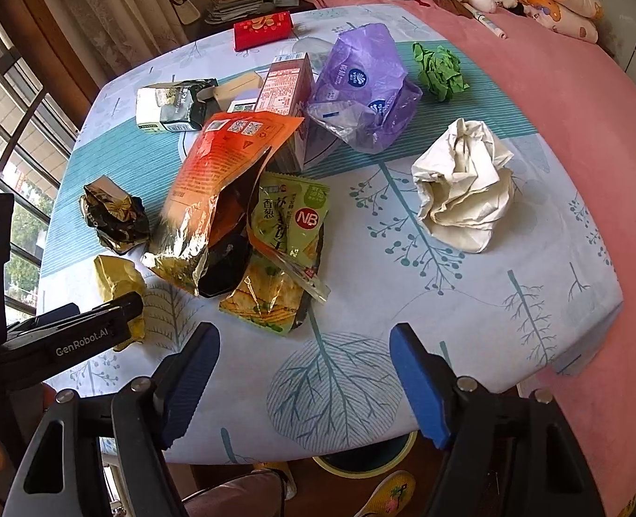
Query: Please estimate how far pixel 378,418 lies from pixel 295,311.
1. 62 millimetres
2. 150 millimetres
3. 96 millimetres
Result: 3. 96 millimetres
Query: Estimate depth: pixel 195,65.
1. 1657 millimetres
2. 3518 millimetres
3. 367 millimetres
4. 780 millimetres
Result: 3. 367 millimetres
Query: Could you work out the distance between pixel 211,460 and pixel 331,223?
1. 103 millimetres
2. 24 millimetres
3. 50 millimetres
4. 214 millimetres
Result: 4. 214 millimetres
Query: Checking: how far is pixel 331,223 from my camera right now?
1. 508 millimetres
2. 232 millimetres
3. 2431 millimetres
4. 1111 millimetres
Result: 2. 232 millimetres
Query: Please report the distance between the lens and pixel 378,418.
1. 173 millimetres
2. 92 millimetres
3. 328 millimetres
4. 48 millimetres
Result: 1. 173 millimetres
Query: I want the depth gap: how far behind pixel 295,311 is pixel 402,476?
1. 442 millimetres
2. 1011 millimetres
3. 668 millimetres
Result: 1. 442 millimetres
Query: how far away is pixel 166,395 from the camera in this shot
1. 72 millimetres
2. 46 millimetres
Result: 1. 72 millimetres
Query: In this picture, how far from the camera is pixel 211,460?
1. 168 millimetres
2. 74 millimetres
3. 50 millimetres
4. 112 millimetres
Result: 1. 168 millimetres
